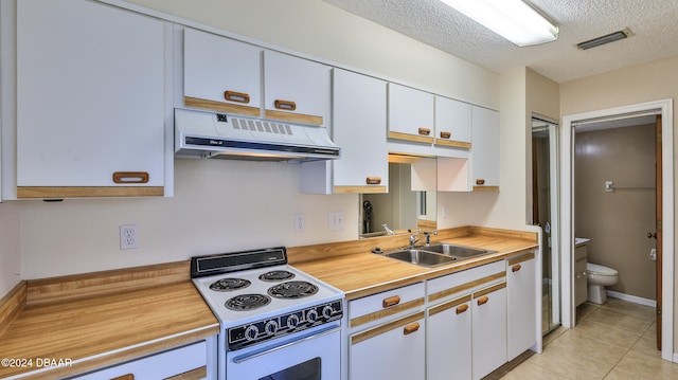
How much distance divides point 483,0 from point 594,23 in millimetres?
978

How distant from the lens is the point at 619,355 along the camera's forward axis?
8.96ft

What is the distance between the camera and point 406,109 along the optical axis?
2232mm

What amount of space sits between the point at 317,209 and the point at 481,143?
64.3 inches

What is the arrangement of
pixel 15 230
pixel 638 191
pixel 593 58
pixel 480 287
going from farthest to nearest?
pixel 638 191, pixel 593 58, pixel 480 287, pixel 15 230

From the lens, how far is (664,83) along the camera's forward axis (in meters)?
2.75

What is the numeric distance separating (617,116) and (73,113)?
405 centimetres

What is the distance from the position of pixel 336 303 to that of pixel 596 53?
2940mm

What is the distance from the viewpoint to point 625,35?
7.69ft

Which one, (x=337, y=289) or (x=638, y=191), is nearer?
(x=337, y=289)

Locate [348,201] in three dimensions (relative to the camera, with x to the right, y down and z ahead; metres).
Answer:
(0.06, 0.08, 2.31)

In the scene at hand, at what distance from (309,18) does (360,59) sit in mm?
414

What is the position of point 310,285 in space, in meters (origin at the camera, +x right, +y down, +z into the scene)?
(-0.14, 0.47, 1.59)

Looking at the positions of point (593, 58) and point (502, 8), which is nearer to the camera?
point (502, 8)

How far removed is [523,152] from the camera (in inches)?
113

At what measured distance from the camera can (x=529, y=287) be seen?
2721mm

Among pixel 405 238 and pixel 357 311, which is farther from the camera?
pixel 405 238

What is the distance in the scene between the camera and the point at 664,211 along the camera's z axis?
8.94 ft

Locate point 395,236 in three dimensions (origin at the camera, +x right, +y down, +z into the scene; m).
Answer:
(0.45, 0.37, 2.58)

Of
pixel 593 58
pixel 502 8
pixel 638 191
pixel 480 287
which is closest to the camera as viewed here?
pixel 502 8

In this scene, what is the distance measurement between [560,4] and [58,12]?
2544mm

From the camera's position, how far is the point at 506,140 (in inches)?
118

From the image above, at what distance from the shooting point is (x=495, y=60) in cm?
281
